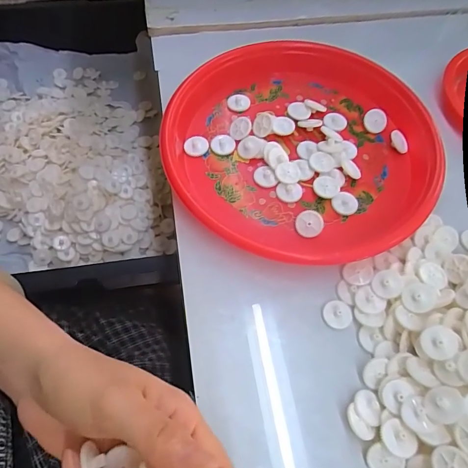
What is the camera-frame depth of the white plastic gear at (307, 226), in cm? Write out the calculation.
Edges: (294, 224), (323, 224)
Actual size across the line of sight ≈ 2.3 cm
Size in pixels = 323 − 294 = 29 px
Focal length ≈ 370 px
Depth = focal length × actual size / size in pixels = 370 × 2.3 / 29 = 29.3 cm
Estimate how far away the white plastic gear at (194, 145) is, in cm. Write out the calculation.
Edges: (183, 146), (209, 146)
Actual size across the line of sight ≈ 2.4 cm
Size in pixels = 209 − 183 = 26 px
Depth = focal length × actual size / size in pixels = 370 × 2.4 / 26 = 34.2 cm
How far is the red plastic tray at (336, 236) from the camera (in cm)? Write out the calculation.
Edges: (160, 155), (445, 155)
Actual size across the line of sight ≈ 25.0 cm
Size in pixels = 445 − 160 = 285 px
Depth = focal length × actual size / size in pixels = 370 × 25.0 / 285 = 32.5 cm
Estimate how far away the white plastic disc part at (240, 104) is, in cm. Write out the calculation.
Edges: (226, 103), (250, 103)
Actual size across the line of sight ≈ 2.3 cm
Size in pixels = 250 − 226 = 24 px
Depth = focal length × actual size / size in pixels = 370 × 2.3 / 24 = 35.5 cm
